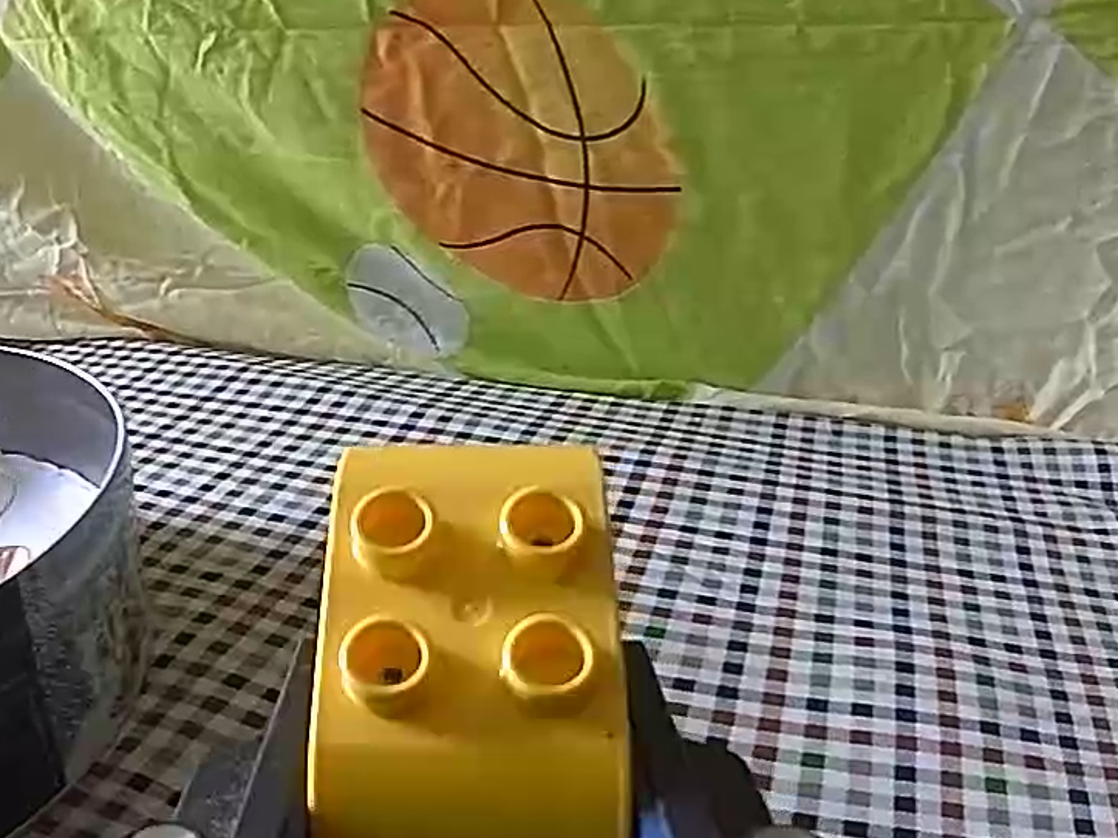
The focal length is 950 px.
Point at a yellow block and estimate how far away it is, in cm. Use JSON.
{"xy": [466, 736], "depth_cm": 8.9}
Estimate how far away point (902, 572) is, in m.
0.33
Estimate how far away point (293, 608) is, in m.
0.31
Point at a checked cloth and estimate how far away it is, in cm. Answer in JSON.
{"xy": [1092, 667], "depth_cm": 26.7}
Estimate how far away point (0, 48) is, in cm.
49.4
